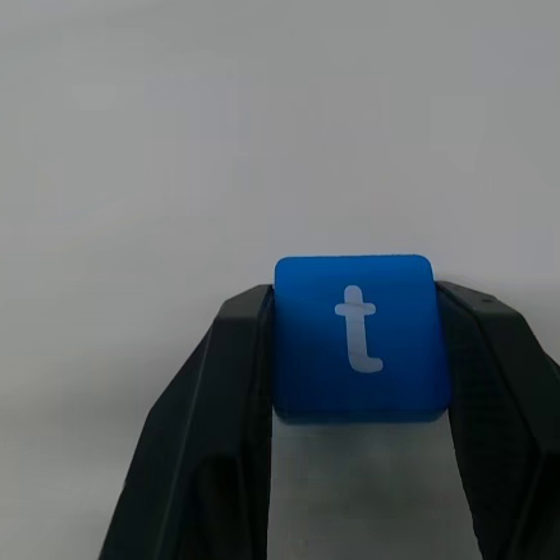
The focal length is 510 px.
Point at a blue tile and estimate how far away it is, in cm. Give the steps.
Pixel: (361, 356)
Opposite edges: (361, 257), (361, 420)
Size in pixels = 420 - 257 = 163 px
Actual size ~ 3.0 cm
Distance = focal length * actual size / size in pixels = 510 * 3.0 / 163 = 9.4 cm
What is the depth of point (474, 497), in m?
0.074
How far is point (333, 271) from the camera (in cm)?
9.6
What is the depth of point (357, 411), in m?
0.086
